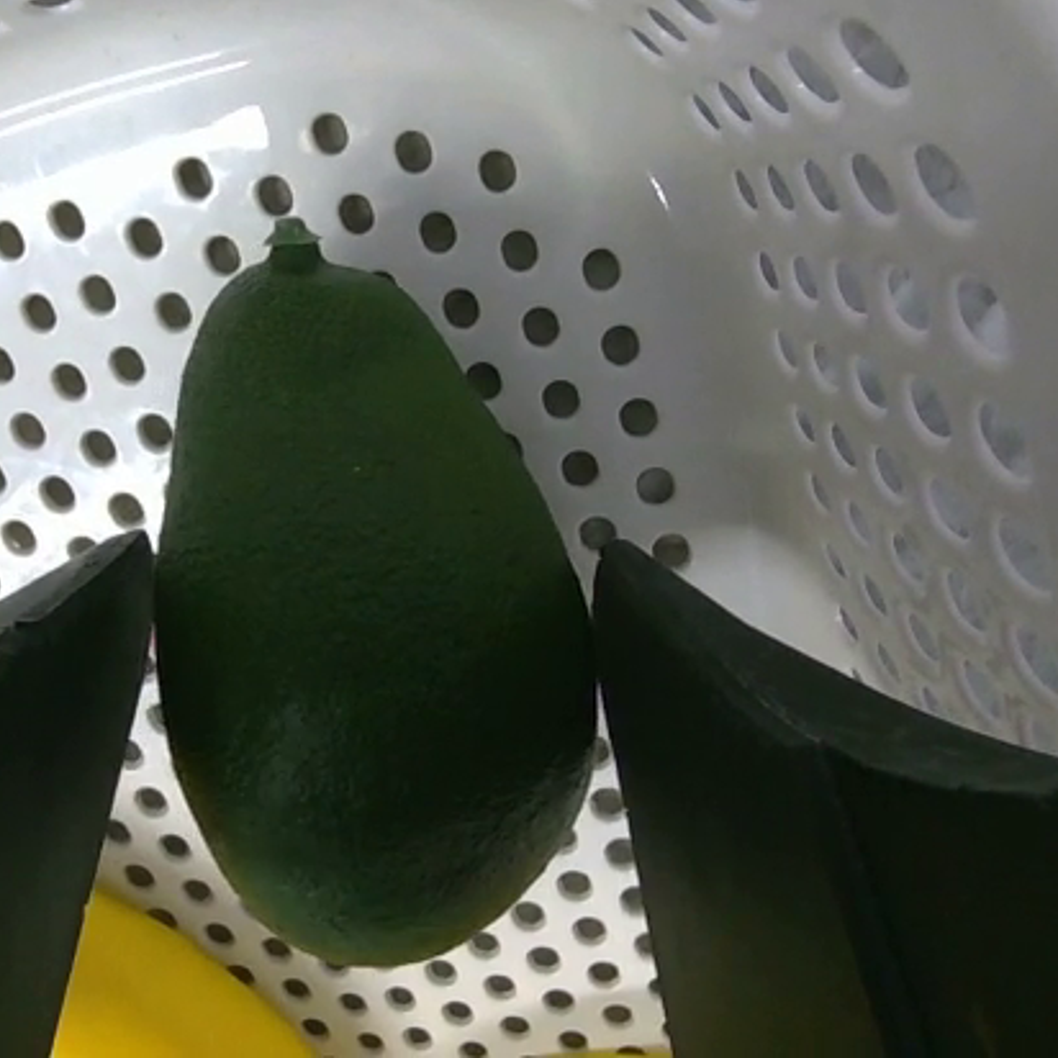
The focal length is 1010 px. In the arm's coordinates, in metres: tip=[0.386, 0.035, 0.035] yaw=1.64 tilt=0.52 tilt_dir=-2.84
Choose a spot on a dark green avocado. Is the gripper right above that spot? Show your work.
Dark green avocado: at (371, 702)
Where the gripper would land: (365, 560)
Gap right in the image ≈ 0.007 m
Gap up in the image ≈ 0.006 m, after correcting for the viewing angle (in raw pixels, the point is below the landing spot)
Image right, in the arm's axes = (cos(yaw), sin(yaw)) = (cos(1.64), sin(1.64)) = (-0.069, 0.998)
Image up, in the arm's axes = (-sin(yaw), cos(yaw)) = (-0.998, -0.069)
Move = gap right * image right + gap up * image up = 0.007 * (-0.069, 0.998) + 0.006 * (-0.998, -0.069) = (-0.006, 0.007) m
Goal = tip + move = (0.386, 0.035) + (-0.006, 0.007) = (0.380, 0.042) m
Distance to move = sqrt((-0.006)^2 + 0.007^2) = 0.009 m
Lined up (within 0.02 m)? 0.009 < 0.02, so yes
